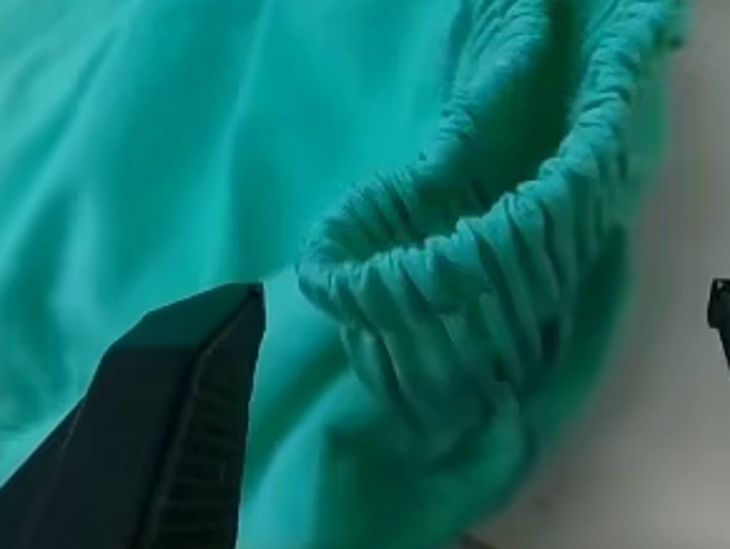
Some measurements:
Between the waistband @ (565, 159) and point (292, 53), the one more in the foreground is the waistband @ (565, 159).
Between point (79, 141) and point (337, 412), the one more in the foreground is point (337, 412).
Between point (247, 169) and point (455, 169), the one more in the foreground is point (455, 169).
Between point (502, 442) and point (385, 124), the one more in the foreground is point (502, 442).
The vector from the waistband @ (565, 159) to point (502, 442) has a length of 4.0 centimetres.
